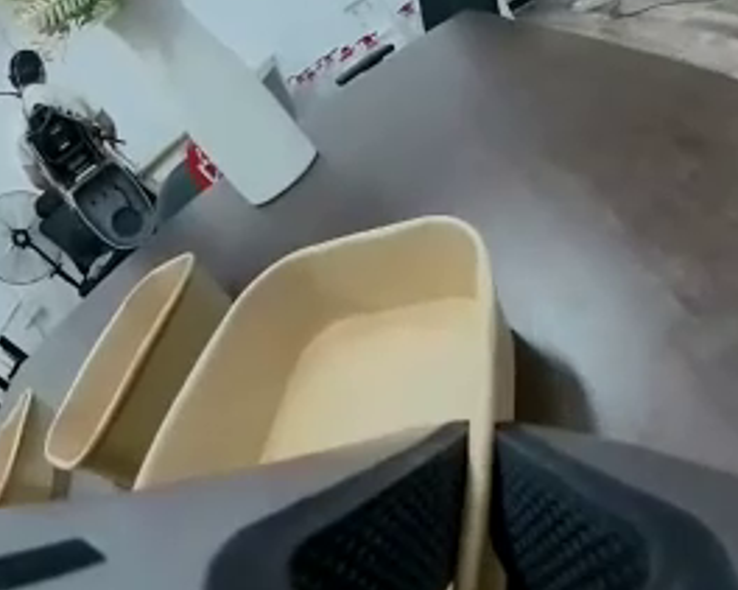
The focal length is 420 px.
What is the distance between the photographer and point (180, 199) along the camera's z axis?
97.1 centimetres

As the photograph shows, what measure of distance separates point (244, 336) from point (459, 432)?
0.10 m

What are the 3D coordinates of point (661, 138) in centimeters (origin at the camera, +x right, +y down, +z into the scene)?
(13.2, -7.0, 15.3)

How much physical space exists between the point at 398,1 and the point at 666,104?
3.09 meters

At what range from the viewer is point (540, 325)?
14.5cm

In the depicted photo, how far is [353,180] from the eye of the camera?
0.33 meters

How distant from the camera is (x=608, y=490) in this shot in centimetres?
6.9

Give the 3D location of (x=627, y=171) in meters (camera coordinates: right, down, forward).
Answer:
(0.113, -0.052, 0.156)

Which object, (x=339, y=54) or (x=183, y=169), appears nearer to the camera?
(x=183, y=169)

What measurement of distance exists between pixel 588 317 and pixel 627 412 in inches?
1.48

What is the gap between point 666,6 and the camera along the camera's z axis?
1508 mm

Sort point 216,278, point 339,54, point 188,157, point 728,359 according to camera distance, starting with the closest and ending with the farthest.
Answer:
1. point 728,359
2. point 216,278
3. point 188,157
4. point 339,54

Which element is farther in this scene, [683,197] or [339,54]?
[339,54]

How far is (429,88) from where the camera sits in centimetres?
37.3

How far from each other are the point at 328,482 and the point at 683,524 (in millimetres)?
64

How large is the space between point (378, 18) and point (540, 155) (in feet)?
9.88

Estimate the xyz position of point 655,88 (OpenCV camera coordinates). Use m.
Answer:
(0.151, -0.110, 0.172)

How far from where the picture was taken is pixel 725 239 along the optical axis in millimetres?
110

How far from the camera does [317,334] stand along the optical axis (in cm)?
18.9

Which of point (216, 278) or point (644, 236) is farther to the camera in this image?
point (216, 278)

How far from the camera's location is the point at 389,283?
0.17 m

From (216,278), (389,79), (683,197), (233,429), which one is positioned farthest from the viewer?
(389,79)

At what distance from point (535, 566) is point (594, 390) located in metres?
0.06
